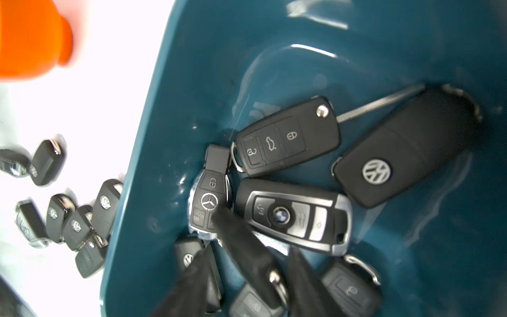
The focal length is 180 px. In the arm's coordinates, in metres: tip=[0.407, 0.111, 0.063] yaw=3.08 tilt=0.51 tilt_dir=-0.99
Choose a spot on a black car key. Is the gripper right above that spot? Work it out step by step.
Black car key: pixel (252, 255)
Going straight down, the gripper lands at: (247, 259)
Error right in the image ≈ 0.006 m
Error up in the image ≈ 0.009 m
Image right, in the arm's axes = (cos(yaw), sin(yaw)) = (cos(3.08), sin(3.08)) = (-0.998, 0.062)
Image up, in the arm's axes = (-sin(yaw), cos(yaw)) = (-0.062, -0.998)
Move = error right × image right + error up × image up = 0.006 × (-0.998, 0.062) + 0.009 × (-0.062, -0.998) = (-0.007, -0.009) m
Goal = tip + move = (0.407, 0.111) + (-0.007, -0.009) = (0.400, 0.102) m
Length of the move = √((-0.007)² + (-0.009)²) = 0.011 m
Lined up (within 0.02 m)? 0.011 < 0.02, so yes
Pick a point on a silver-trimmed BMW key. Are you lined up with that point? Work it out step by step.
Silver-trimmed BMW key: pixel (293, 217)
Going straight down, the gripper lands at: (247, 259)
Error right in the image ≈ 0.022 m
Error up in the image ≈ 0.014 m
Image right, in the arm's axes = (cos(yaw), sin(yaw)) = (cos(3.08), sin(3.08)) = (-0.998, 0.062)
Image up, in the arm's axes = (-sin(yaw), cos(yaw)) = (-0.062, -0.998)
Move = error right × image right + error up × image up = 0.022 × (-0.998, 0.062) + 0.014 × (-0.062, -0.998) = (-0.023, -0.013) m
Goal = tip + move = (0.407, 0.111) + (-0.023, -0.013) = (0.384, 0.098) m
Length of the move = √((-0.023)² + (-0.013)²) = 0.026 m
Lined up (within 0.02 m)? 0.026 ≥ 0.02, so no
